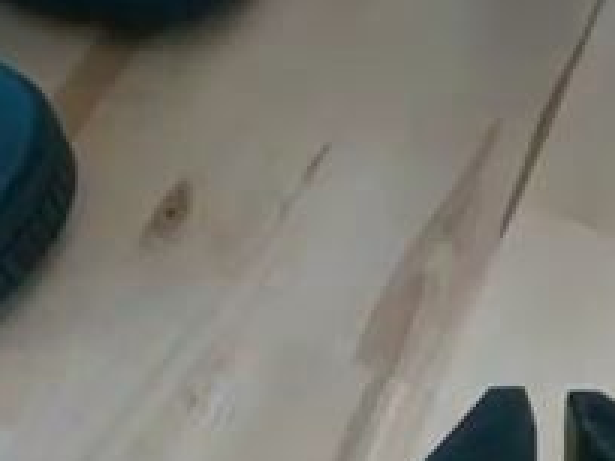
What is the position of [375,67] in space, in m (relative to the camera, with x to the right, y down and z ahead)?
(0.022, -0.051, 0.312)

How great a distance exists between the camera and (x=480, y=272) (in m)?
0.270

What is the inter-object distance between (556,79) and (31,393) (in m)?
0.183

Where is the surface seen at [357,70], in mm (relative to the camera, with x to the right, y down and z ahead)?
(17, -50, 311)

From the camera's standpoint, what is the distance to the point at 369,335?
0.849 feet

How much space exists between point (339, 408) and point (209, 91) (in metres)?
0.109

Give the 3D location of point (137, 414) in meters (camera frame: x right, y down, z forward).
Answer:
(-0.040, 0.045, 0.246)

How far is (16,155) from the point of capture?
0.249 meters

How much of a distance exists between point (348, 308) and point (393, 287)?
0.014 m

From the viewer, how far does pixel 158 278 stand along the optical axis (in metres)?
0.267

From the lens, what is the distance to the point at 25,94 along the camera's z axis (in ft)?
0.843

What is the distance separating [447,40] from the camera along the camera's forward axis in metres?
0.320

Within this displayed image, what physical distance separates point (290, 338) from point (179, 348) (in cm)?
2.8

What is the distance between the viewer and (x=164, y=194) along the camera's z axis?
282mm

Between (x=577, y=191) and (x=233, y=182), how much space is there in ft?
0.333

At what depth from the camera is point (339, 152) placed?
0.960ft

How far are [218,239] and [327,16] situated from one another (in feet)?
0.303

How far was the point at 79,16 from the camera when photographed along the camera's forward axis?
0.295 metres
